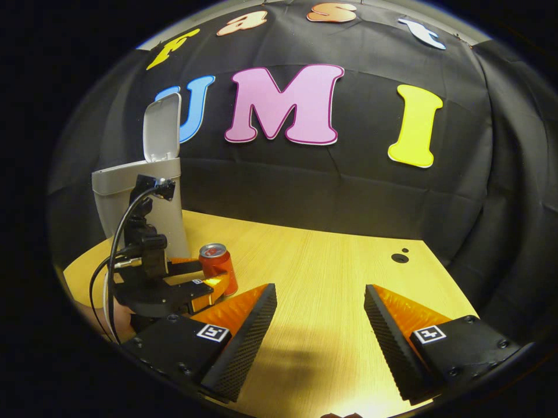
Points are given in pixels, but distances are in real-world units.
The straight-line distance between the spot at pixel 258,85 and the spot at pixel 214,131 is 21.6 cm.
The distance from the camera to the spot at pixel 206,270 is 30.2 cm.
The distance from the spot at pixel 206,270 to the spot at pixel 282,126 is 44.5 cm.
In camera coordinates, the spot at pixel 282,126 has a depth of 47.8 cm.
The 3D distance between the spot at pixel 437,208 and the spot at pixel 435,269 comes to 24.1 cm.
